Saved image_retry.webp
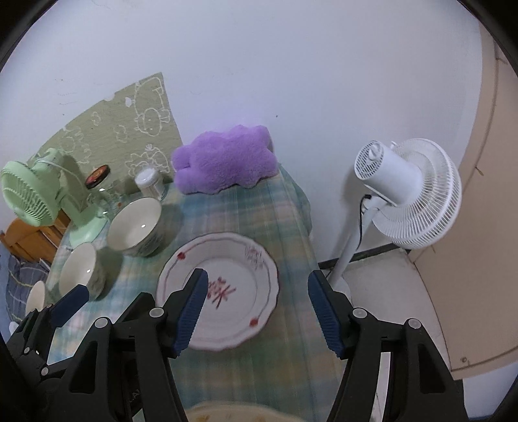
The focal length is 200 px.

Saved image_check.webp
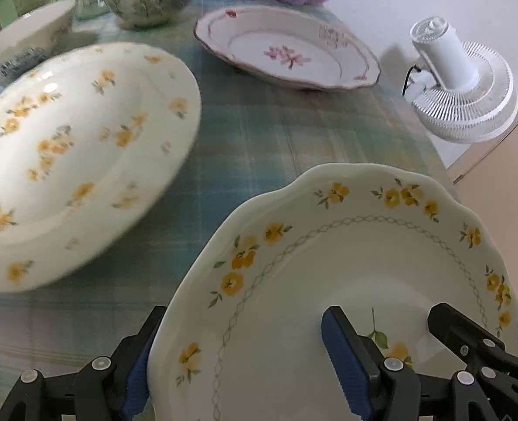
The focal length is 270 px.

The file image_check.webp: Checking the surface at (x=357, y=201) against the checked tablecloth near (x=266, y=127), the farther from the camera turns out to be the checked tablecloth near (x=266, y=127).
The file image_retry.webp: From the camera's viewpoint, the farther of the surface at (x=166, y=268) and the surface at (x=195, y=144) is the surface at (x=195, y=144).
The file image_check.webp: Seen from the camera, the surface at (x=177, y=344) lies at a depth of 8 centimetres.
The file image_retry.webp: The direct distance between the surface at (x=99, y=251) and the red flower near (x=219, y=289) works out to 32 centimetres.
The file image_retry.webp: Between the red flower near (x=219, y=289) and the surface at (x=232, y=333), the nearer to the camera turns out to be the surface at (x=232, y=333).
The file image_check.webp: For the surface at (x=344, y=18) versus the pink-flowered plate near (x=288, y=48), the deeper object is the surface at (x=344, y=18).
